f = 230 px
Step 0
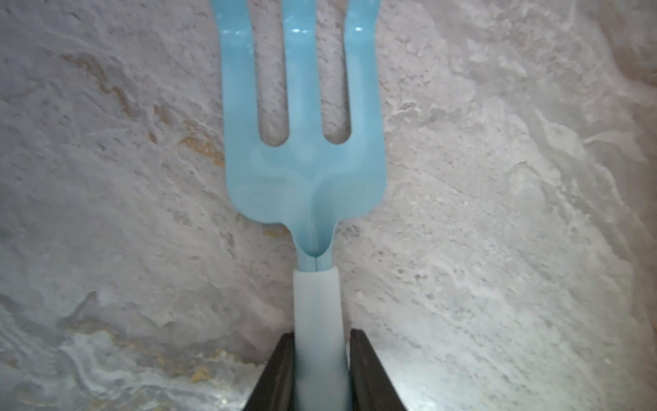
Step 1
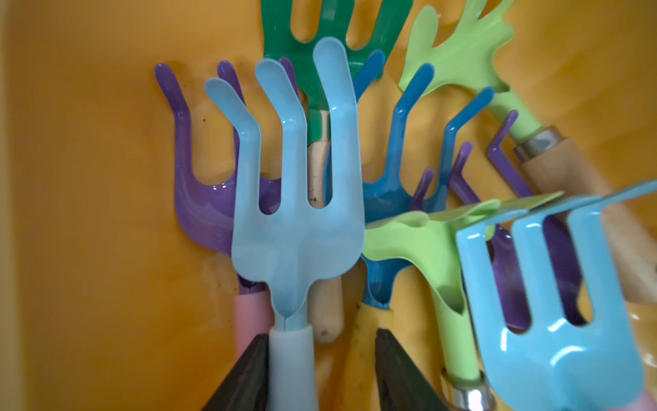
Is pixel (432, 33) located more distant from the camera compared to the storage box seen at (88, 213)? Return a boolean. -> True
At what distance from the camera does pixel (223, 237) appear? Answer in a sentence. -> The camera sees pixel (223, 237) at a depth of 0.113 m.
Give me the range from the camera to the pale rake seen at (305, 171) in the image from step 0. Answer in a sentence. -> The pale rake seen at (305, 171) in the image from step 0 lies at roughly 0.095 m from the camera.
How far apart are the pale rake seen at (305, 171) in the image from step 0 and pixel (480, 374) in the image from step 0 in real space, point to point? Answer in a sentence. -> The real-world distance between the pale rake seen at (305, 171) in the image from step 0 and pixel (480, 374) in the image from step 0 is approximately 0.119 m.
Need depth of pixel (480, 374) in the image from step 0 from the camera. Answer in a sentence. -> The photo places pixel (480, 374) in the image from step 0 at a depth of 0.107 m.
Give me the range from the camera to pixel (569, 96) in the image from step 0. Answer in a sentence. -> From where the picture was taken, pixel (569, 96) in the image from step 0 is about 0.113 m away.
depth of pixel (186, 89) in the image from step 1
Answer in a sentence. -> Relative to the camera, pixel (186, 89) in the image from step 1 sits at a depth of 0.121 m.
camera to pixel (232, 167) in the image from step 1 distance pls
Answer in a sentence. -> The distance from the camera to pixel (232, 167) in the image from step 1 is 0.126 m.
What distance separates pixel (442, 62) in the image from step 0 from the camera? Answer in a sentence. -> Pixel (442, 62) in the image from step 0 sits 0.106 m from the camera.
